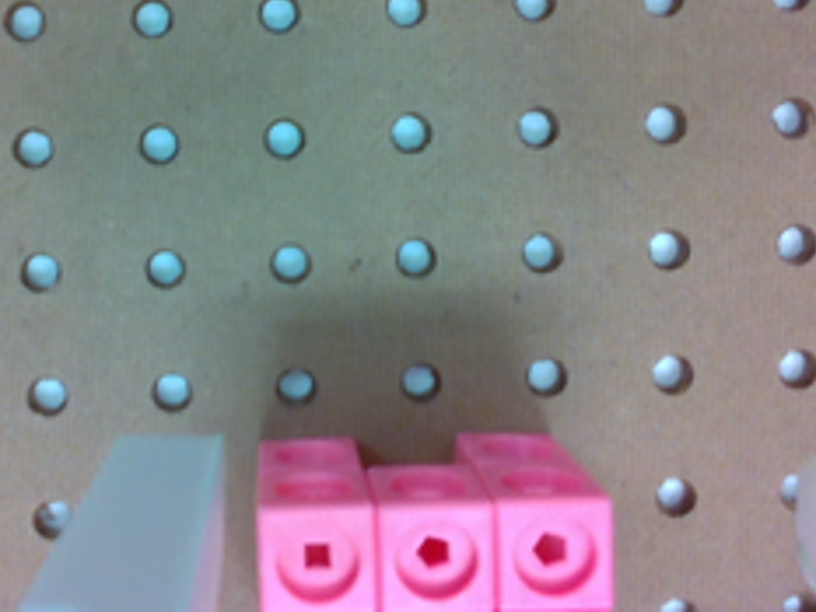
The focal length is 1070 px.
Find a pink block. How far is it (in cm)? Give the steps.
Position in the image: (436, 508)
Edges: (380, 541), (491, 535)
Span in the image = √((491 - 380)² + (541 - 535)²) = 111 px
Physical span ≈ 1.8 cm
Depth = focal length × physical span / span in the image = 1070 × 1.8 / 111 = 17.4 cm
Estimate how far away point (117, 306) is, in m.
0.217
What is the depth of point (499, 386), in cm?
21.8
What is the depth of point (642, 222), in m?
0.216
